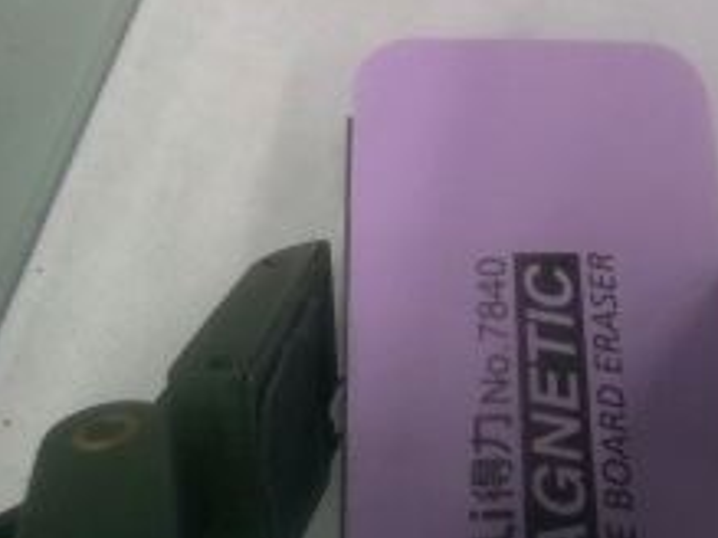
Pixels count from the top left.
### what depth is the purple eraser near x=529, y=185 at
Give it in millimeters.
That's 80 mm.

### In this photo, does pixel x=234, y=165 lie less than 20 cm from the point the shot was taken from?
yes

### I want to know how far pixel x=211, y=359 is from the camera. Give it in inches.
Somewhere near 2.9 in.

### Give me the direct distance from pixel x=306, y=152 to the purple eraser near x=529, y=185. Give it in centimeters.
Looks like 5.5 cm.

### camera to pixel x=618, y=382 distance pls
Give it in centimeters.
It's about 7.5 cm away.

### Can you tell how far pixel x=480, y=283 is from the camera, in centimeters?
Somewhere near 7.7 cm.

